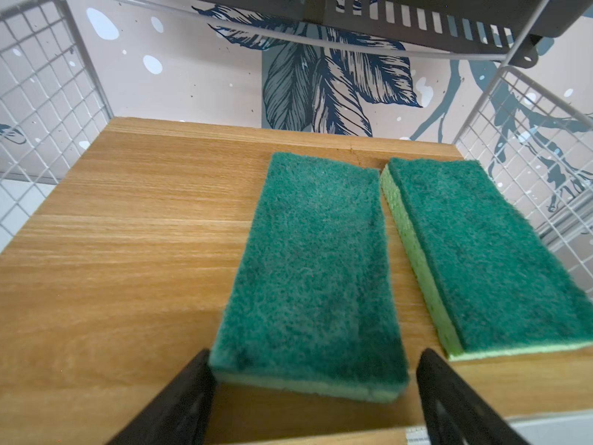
point (355, 409) depth (from camera)	0.095 metres.
depth reading for point (152, 157)	0.177 metres.
camera distance difference point (151, 171) vs point (509, 387)	0.064 metres.
camera range to point (197, 384)	0.084 metres.
point (52, 429) observed depth	0.091 metres.
sensor-to-point (589, 97) distance	0.343 metres.
